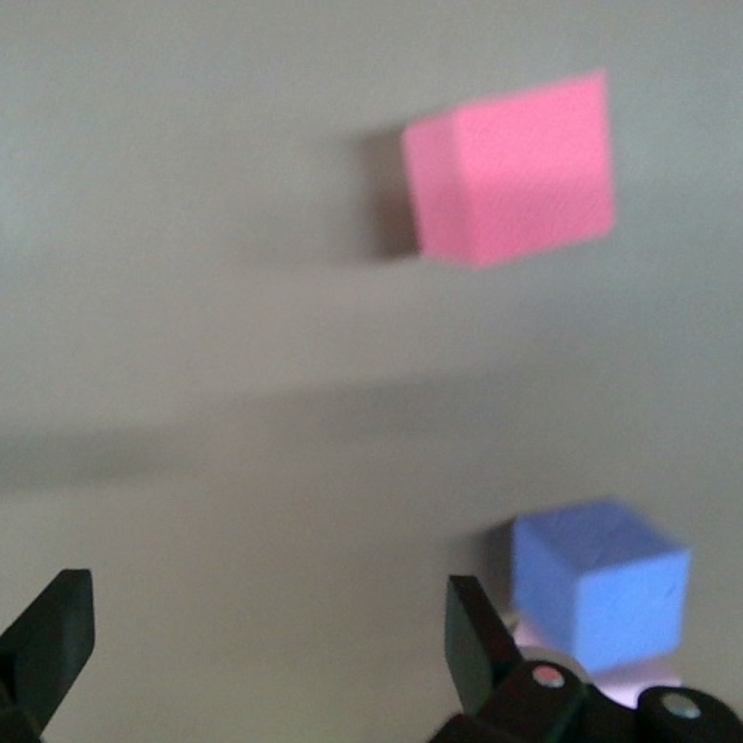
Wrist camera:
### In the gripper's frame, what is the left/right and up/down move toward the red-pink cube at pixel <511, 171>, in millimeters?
right 87 mm, up 135 mm

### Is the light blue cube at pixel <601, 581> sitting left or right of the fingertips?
right

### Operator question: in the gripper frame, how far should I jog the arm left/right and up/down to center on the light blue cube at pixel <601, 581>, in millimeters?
right 150 mm, down 45 mm

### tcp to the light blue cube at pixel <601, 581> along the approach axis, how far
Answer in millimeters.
117 mm

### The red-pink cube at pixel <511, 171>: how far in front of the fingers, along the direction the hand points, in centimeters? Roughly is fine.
7 cm

